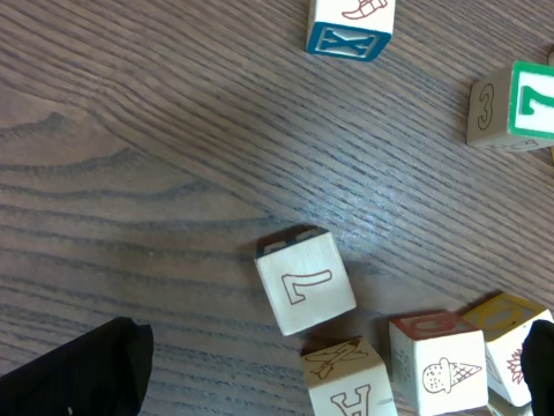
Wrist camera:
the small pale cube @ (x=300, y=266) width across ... 29 millimeters
